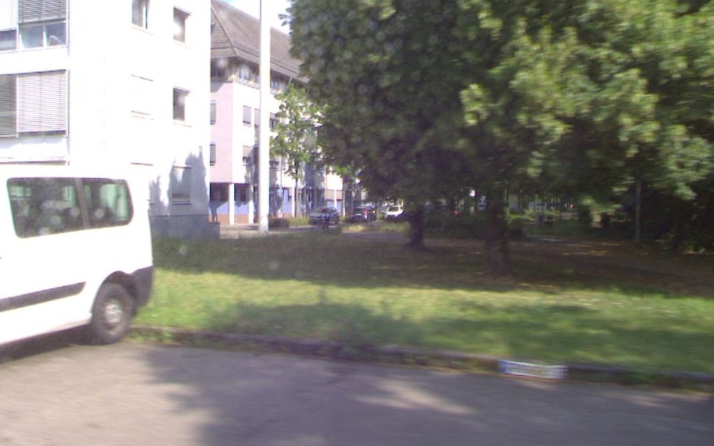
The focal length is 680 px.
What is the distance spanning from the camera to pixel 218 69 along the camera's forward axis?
54.8 m

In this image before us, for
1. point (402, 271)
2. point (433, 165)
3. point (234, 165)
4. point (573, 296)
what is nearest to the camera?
point (573, 296)

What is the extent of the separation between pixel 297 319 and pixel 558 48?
20.1 feet

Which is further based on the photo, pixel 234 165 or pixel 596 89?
pixel 234 165

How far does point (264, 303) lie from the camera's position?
10102 mm

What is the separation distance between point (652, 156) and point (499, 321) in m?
4.03

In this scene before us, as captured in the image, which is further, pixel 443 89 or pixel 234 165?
pixel 234 165

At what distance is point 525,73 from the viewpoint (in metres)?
10.3

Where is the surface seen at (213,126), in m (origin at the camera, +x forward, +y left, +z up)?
(51.10, 11.01, 7.13)

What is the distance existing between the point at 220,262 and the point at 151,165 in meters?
9.72

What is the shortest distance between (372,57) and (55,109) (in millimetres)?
15481

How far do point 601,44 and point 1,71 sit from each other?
817 inches

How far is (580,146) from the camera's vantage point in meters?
11.3

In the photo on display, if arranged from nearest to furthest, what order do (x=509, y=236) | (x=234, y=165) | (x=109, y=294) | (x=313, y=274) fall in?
(x=109, y=294), (x=313, y=274), (x=509, y=236), (x=234, y=165)

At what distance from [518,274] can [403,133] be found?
17.8 ft

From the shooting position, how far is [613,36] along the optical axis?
37.6 ft

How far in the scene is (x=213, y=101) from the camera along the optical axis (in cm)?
5104

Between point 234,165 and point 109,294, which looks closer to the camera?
point 109,294

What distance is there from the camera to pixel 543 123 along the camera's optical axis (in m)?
12.8

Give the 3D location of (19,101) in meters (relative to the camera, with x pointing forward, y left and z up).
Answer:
(23.14, 12.22, 4.23)

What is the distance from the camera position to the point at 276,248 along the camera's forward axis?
2339 cm

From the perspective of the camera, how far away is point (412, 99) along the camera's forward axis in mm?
11972

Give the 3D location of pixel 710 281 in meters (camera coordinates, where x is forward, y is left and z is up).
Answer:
(15.44, -7.17, -1.14)
